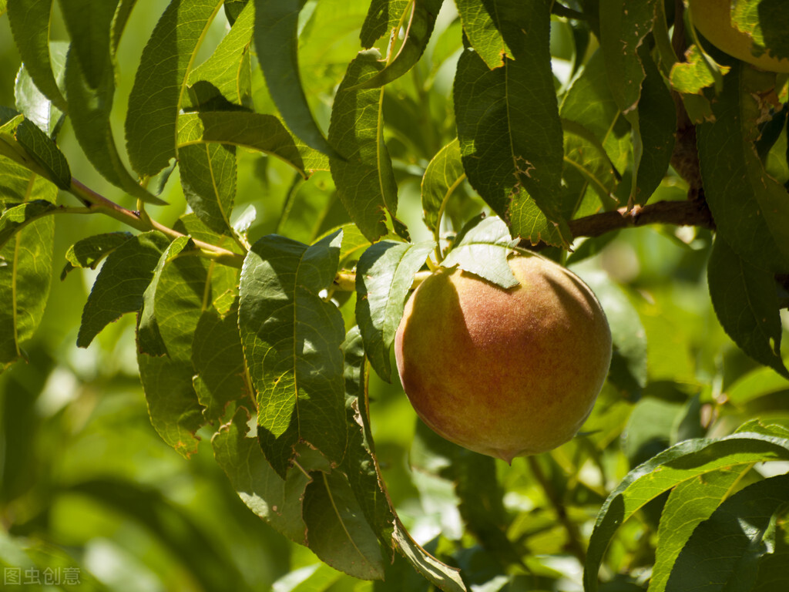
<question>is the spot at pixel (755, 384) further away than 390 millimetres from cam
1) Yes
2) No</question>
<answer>1</answer>
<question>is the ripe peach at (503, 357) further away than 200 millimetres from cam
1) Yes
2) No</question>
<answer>1</answer>
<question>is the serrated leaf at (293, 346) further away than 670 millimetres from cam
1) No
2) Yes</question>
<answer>1</answer>
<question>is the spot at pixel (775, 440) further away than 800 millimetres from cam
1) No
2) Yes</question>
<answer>1</answer>
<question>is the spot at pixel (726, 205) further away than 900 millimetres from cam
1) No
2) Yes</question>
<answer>1</answer>
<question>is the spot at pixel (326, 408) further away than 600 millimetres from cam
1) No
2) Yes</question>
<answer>1</answer>
